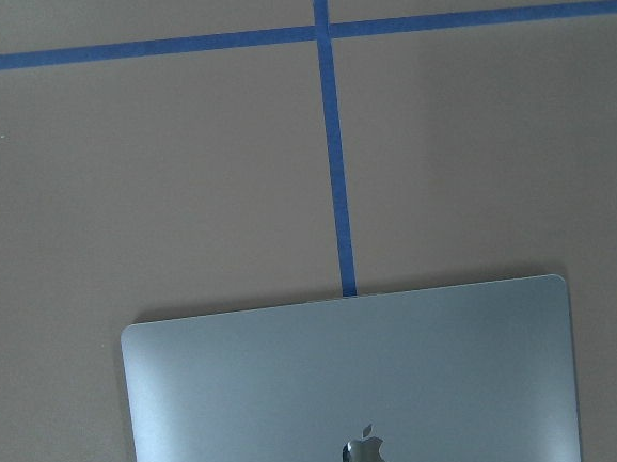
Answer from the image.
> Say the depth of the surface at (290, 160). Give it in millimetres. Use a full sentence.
The camera sees the surface at (290, 160) at a depth of 340 mm.
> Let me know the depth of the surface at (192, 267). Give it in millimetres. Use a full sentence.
The distance from the camera to the surface at (192, 267) comes out to 340 mm.
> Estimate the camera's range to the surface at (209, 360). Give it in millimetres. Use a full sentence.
The surface at (209, 360) sits 332 mm from the camera.
